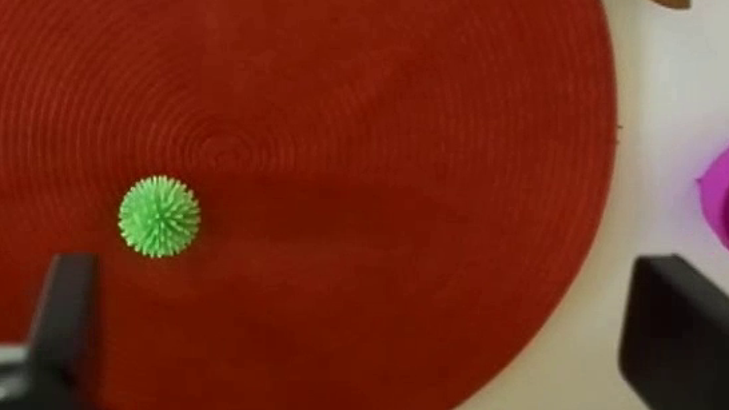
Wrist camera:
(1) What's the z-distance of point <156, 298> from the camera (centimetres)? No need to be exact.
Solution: 50 cm
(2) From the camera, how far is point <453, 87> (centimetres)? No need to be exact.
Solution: 48 cm
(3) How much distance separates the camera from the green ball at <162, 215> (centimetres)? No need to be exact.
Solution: 44 cm
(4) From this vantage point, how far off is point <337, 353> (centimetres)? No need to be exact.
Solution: 52 cm
